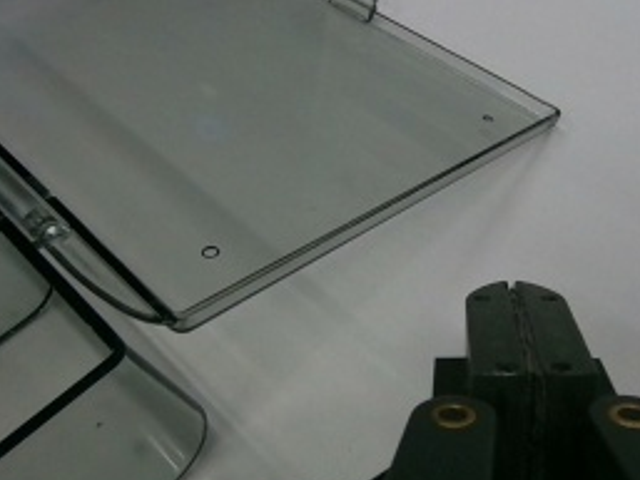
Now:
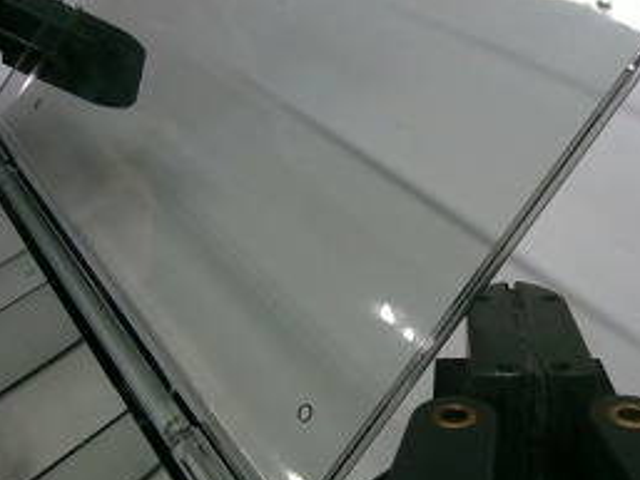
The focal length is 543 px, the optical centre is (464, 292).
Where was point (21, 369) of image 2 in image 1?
out of view
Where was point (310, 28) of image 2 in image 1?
out of view
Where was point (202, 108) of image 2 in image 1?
out of view
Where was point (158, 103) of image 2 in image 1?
out of view
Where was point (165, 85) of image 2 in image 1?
out of view
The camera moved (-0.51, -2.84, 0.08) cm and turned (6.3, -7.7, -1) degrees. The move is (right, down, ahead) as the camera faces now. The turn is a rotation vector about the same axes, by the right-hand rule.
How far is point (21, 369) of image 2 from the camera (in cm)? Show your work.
In image 1: out of view, so can't triangulate
Depth ≈ 16.9 cm
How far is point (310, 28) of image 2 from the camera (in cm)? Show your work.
In image 1: out of view, so can't triangulate
Depth ≈ 28.2 cm
